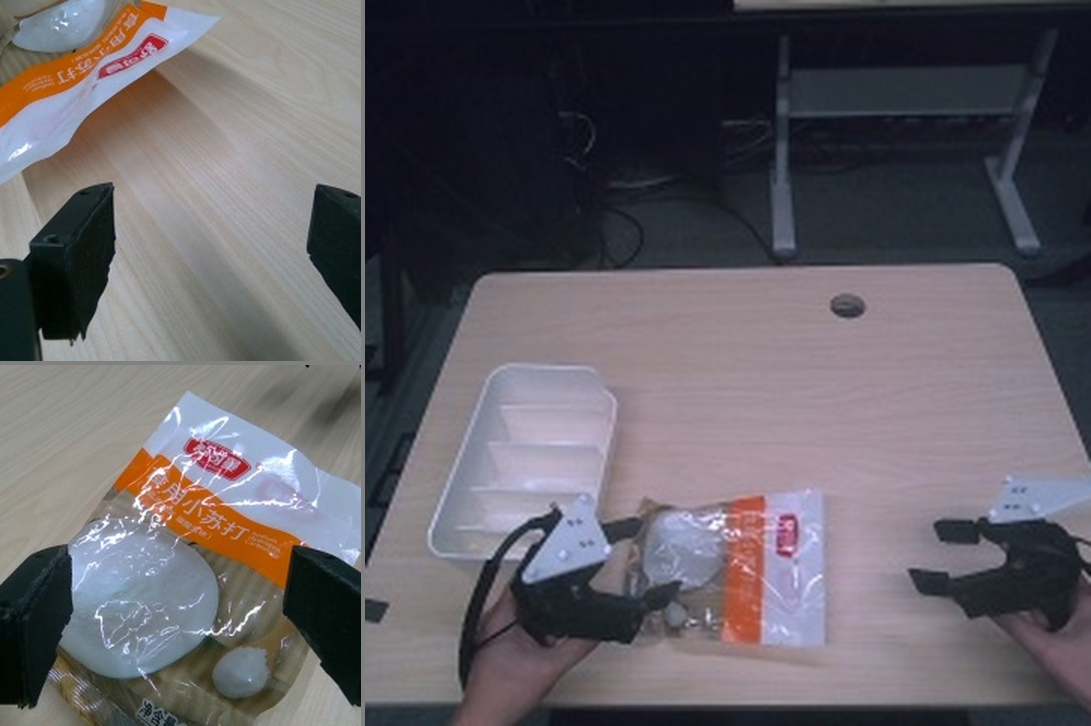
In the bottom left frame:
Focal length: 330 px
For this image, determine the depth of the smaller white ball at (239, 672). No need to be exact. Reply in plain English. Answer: The smaller white ball at (239, 672) sits about 143 millimetres away.
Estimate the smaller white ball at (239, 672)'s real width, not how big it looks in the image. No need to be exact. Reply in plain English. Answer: The smaller white ball at (239, 672): about 26 millimetres.
